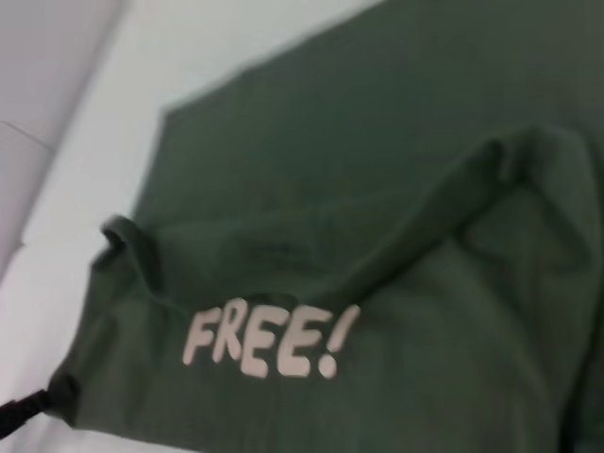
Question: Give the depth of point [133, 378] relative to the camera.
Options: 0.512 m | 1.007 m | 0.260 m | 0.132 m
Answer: 0.512 m

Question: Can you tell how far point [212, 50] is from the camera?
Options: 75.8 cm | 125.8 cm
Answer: 75.8 cm

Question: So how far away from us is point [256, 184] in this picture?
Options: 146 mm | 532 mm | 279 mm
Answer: 532 mm

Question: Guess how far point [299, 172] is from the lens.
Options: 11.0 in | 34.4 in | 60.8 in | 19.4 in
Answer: 19.4 in

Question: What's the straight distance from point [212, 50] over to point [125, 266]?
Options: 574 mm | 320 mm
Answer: 320 mm

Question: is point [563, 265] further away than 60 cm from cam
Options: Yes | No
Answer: No

